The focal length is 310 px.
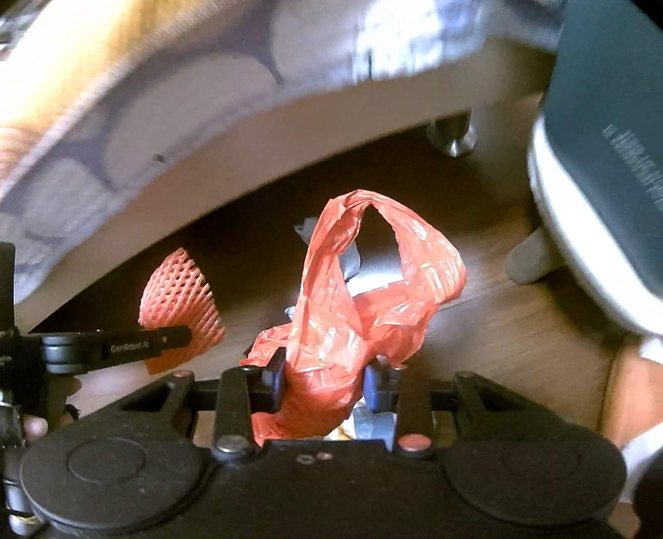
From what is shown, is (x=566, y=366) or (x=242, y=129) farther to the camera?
(x=566, y=366)

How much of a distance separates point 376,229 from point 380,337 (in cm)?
29.6

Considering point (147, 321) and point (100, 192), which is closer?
point (100, 192)

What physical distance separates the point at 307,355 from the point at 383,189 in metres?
0.341

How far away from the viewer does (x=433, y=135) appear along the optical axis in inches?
15.31

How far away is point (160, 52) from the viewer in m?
0.098

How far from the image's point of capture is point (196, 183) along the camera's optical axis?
20.6cm

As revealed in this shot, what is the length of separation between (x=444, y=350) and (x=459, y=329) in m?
0.031

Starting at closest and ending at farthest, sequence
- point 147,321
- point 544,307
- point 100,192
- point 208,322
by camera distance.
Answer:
point 100,192, point 147,321, point 208,322, point 544,307

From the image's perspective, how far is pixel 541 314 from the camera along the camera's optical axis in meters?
0.316

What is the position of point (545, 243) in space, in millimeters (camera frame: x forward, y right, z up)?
(258, 224, 39)

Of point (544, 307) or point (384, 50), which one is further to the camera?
point (544, 307)

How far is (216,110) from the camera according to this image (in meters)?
0.150

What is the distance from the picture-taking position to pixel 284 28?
112 mm

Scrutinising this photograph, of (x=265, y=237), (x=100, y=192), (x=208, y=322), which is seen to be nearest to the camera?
(x=100, y=192)

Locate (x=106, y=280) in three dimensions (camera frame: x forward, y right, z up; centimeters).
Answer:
(54.8, -48.0, 0.2)

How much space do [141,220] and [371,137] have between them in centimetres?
19.8

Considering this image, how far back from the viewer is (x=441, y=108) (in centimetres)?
19.4

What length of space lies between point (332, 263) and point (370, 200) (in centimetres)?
3.7

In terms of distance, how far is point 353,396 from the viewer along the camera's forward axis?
4.47 inches

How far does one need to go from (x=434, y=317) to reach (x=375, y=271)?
94 mm

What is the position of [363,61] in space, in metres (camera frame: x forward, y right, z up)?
(0.133, 0.020, 0.118)

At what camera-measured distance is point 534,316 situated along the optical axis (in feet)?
1.046
